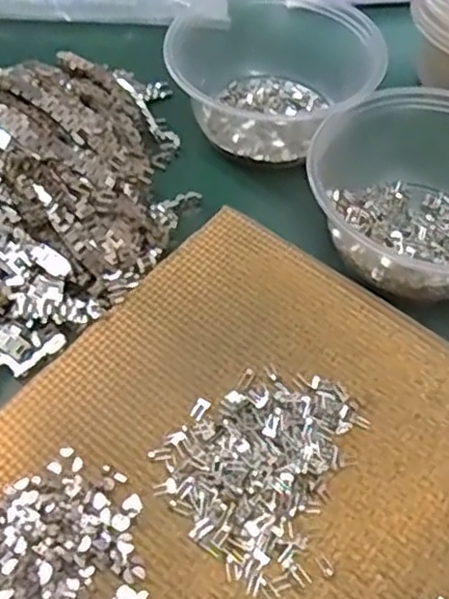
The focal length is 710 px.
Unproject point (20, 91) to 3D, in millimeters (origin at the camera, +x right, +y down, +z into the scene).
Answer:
(-115, -117, 394)

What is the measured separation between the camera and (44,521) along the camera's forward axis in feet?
1.023

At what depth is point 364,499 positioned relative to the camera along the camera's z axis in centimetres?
32.9

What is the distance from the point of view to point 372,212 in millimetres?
430

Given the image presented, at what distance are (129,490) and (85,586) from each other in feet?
0.144

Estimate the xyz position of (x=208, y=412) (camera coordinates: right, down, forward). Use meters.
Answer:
(-0.008, 0.055, 0.348)

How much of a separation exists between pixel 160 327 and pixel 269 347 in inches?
2.32

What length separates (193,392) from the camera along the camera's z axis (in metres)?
0.357

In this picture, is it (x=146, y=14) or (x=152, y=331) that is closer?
(x=152, y=331)

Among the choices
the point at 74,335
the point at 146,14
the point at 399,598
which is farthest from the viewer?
the point at 146,14

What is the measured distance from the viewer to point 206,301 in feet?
1.276

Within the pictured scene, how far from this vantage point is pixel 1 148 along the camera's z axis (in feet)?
1.254

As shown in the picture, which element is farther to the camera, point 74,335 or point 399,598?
point 74,335

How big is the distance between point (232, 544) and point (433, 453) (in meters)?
0.107

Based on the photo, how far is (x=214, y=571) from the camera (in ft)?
1.011

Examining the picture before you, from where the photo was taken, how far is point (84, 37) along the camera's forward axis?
0.544 metres

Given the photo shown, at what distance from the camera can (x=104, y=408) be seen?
1.152ft

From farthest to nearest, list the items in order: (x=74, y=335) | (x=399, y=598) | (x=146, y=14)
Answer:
(x=146, y=14) > (x=74, y=335) > (x=399, y=598)

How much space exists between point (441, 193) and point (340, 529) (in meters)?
0.224

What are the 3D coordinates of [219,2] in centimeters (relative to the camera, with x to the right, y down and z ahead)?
(-0.4, -22.8, 53.4)

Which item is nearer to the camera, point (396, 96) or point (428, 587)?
point (428, 587)

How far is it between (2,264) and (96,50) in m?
0.244
